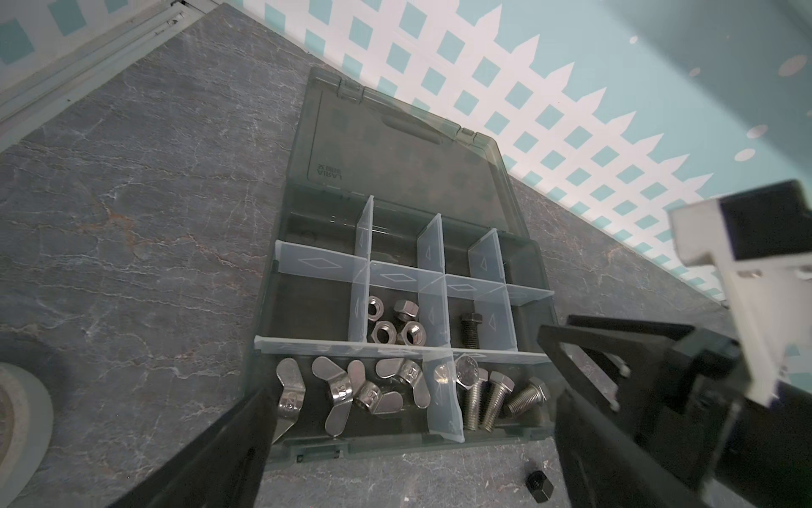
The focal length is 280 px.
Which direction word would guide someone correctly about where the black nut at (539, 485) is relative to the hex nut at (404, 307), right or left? right
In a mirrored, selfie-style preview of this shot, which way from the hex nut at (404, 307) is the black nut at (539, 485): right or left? left
